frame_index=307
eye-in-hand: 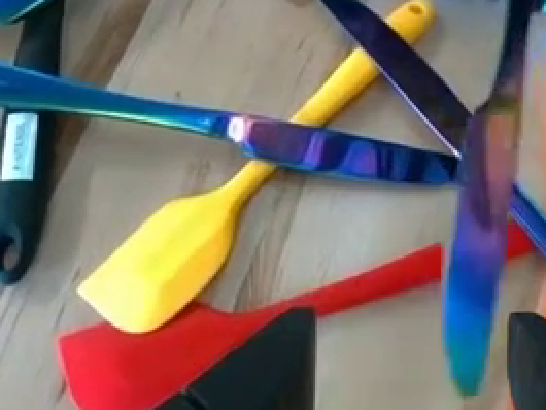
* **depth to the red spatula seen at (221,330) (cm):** 27
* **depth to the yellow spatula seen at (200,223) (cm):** 28
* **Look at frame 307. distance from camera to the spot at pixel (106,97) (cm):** 29
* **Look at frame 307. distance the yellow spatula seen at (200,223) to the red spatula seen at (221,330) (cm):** 5
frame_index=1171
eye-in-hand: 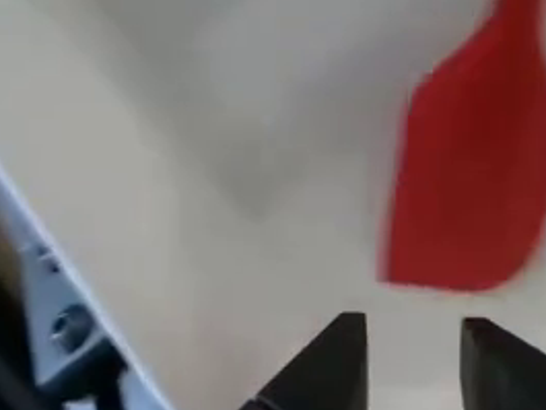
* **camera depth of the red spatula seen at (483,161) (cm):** 16
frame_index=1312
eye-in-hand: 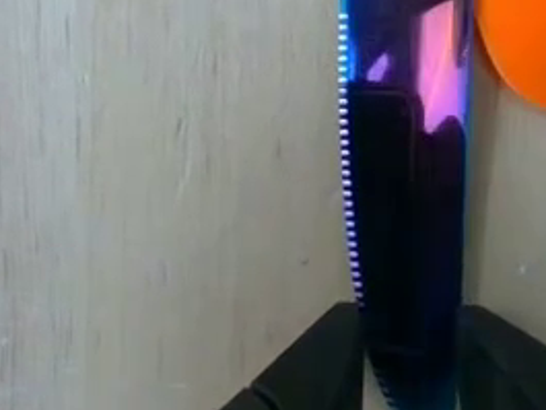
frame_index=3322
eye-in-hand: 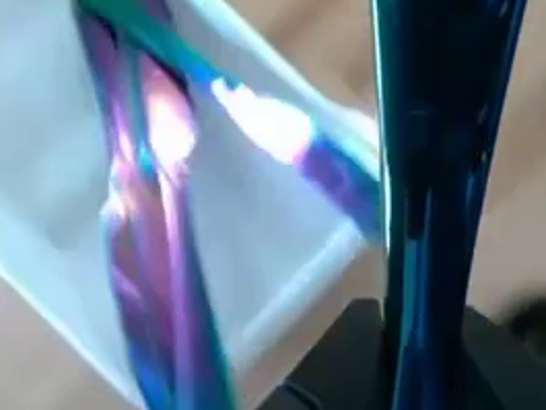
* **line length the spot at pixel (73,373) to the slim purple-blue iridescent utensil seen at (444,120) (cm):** 30
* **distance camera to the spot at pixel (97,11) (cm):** 33
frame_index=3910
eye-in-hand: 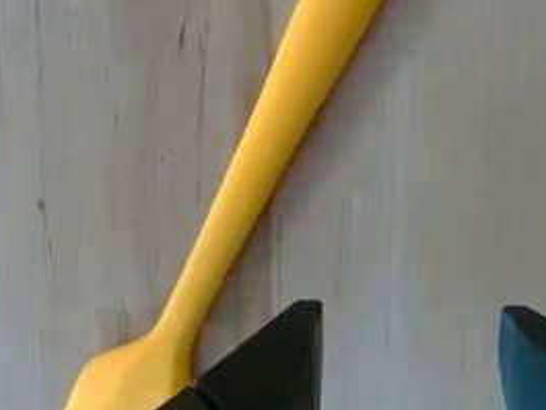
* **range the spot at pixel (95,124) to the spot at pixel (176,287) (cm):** 5
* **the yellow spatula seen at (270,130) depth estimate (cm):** 16
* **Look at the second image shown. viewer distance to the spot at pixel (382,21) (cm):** 16
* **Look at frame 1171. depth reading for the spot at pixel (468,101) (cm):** 16
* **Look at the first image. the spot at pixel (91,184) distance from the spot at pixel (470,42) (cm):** 19
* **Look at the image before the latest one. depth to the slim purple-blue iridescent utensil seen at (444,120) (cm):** 7
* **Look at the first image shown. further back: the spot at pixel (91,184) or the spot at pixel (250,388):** spot at pixel (91,184)
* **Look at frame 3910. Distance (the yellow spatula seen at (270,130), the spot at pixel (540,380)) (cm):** 9
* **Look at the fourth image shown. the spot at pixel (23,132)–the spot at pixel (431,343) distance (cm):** 30
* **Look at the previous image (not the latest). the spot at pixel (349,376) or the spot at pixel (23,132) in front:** spot at pixel (349,376)
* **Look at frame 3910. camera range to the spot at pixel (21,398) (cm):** 20
